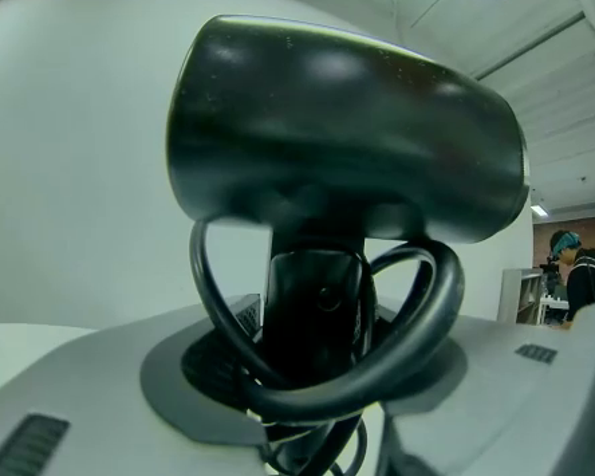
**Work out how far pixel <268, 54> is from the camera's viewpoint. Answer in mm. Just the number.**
47

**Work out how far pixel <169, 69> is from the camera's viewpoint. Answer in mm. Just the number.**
467

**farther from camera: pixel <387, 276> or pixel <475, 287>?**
pixel <475, 287>

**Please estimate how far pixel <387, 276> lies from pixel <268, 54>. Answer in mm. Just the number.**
770

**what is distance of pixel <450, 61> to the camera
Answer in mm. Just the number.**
976

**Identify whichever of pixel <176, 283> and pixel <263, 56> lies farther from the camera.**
pixel <176, 283>

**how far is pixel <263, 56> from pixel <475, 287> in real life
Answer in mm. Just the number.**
1225

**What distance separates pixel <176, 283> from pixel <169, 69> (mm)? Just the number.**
691

